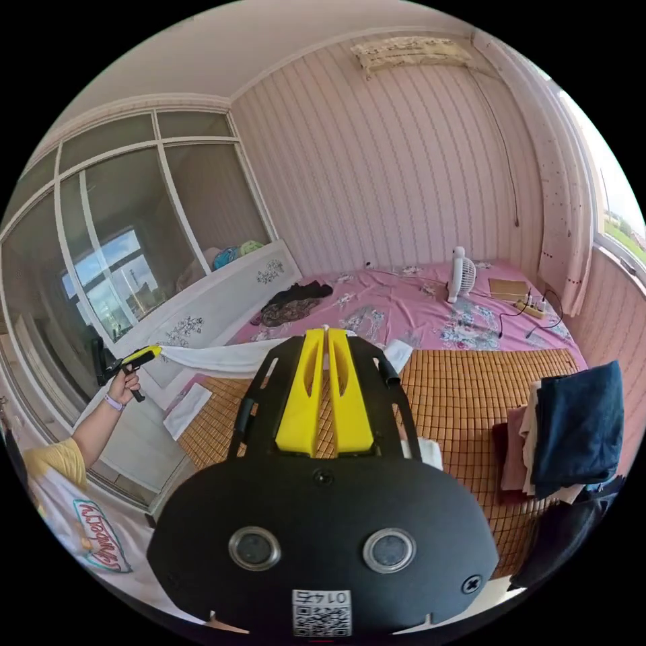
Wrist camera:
Tell me how far it is between the spot at pixel x=190, y=431 and the spot at pixel x=334, y=241. (in cm) Answer in a sentence. Answer: The actual distance between the spot at pixel x=190, y=431 and the spot at pixel x=334, y=241 is close to 208 centimeters.
Please verify whether the lens is less than 54 centimeters from the spot at pixel x=480, y=235. Yes or no? Answer: No.
How far is the spot at pixel x=463, y=204 located from the spot at pixel x=474, y=223 (cm)? Answer in a sentence. Answer: From the spot at pixel x=463, y=204 to the spot at pixel x=474, y=223 it is 20 centimeters.
Need depth of the spot at pixel x=221, y=338 from the camera. (in cm) Answer in a sentence. Answer: The distance from the camera to the spot at pixel x=221, y=338 comes out to 144 centimeters.
